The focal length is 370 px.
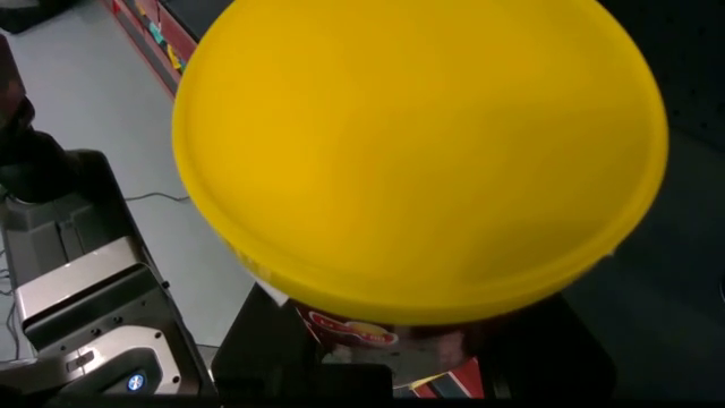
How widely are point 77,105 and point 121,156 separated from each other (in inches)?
18.54

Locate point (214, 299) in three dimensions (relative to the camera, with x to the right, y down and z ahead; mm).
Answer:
(-482, 321, 1249)

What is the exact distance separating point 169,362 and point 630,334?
43.3cm

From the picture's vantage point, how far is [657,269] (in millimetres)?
269

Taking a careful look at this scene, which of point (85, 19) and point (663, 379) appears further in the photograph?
point (85, 19)

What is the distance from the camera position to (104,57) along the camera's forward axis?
192.4cm

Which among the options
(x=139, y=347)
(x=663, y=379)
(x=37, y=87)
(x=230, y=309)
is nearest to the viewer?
(x=663, y=379)

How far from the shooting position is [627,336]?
24.7 cm

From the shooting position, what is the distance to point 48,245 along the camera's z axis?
0.487m

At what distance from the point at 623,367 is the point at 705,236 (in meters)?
0.128

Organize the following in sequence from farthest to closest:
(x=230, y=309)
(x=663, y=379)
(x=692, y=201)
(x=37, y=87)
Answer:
(x=37, y=87), (x=230, y=309), (x=692, y=201), (x=663, y=379)

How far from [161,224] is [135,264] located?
1.054 metres

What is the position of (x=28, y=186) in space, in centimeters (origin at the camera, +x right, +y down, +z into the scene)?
(-44.5, -2.4, 50.3)

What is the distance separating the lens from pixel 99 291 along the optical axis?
17.89 inches

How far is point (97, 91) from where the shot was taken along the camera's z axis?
1794 mm

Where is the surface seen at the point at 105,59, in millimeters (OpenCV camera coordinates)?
(-1298, -742, 1911)

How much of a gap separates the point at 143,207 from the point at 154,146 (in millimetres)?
275

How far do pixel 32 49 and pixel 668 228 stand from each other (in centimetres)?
282.9

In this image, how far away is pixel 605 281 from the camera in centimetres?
26.8

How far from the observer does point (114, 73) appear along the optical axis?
1847 millimetres

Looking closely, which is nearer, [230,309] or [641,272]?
[641,272]

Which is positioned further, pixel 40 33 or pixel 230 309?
pixel 40 33

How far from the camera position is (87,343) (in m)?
0.426
